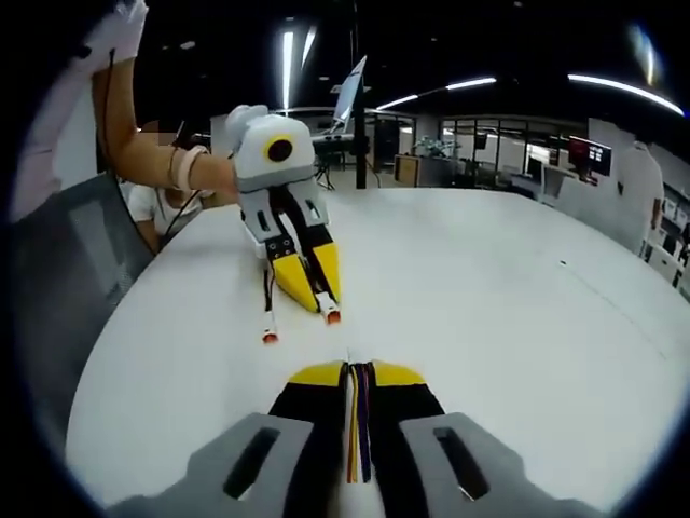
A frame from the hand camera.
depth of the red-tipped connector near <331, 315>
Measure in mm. 169
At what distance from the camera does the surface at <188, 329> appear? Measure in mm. 146
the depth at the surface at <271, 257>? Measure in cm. 17.6
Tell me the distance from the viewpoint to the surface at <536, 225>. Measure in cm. 41.0
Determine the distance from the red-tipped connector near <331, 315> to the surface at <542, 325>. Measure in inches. 7.3
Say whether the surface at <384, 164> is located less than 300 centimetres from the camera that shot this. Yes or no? No
